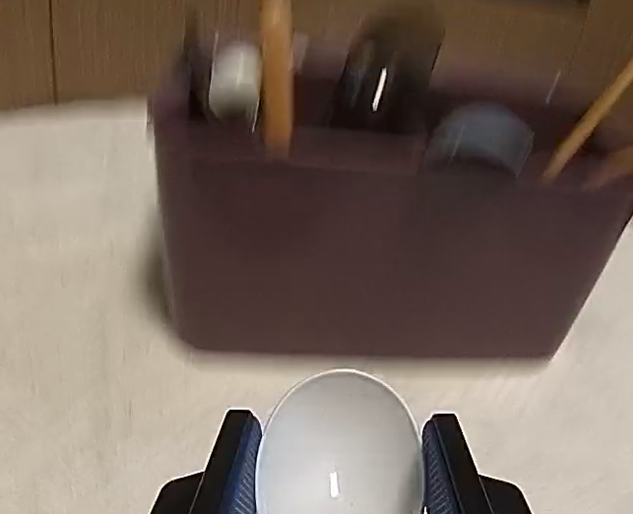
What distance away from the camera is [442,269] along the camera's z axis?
0.742 feet

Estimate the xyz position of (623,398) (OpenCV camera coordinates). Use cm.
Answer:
(14.7, 6.8, 25.9)

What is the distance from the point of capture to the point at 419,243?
217 millimetres

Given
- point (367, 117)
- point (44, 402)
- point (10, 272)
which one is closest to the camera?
point (44, 402)

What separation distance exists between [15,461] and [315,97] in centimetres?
19.2

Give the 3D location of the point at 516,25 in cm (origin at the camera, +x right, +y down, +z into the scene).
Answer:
(17.0, -20.0, 47.3)

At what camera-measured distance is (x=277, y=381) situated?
0.25m

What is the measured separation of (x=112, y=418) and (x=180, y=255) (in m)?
0.07

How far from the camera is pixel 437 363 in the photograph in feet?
0.86

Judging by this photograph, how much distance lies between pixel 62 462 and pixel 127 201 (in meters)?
0.17

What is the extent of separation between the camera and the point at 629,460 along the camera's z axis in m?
0.23

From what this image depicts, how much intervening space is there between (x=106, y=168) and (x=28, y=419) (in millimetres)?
186

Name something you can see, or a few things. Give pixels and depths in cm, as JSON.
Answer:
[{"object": "white plastic spoon", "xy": [339, 489], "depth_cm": 11.7}, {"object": "maroon utensil holder", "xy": [386, 243], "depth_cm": 21.6}]

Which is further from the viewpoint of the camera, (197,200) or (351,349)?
(351,349)

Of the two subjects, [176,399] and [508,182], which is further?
[176,399]

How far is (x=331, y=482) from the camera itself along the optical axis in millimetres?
118

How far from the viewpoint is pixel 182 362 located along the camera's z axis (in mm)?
250

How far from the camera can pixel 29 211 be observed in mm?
315
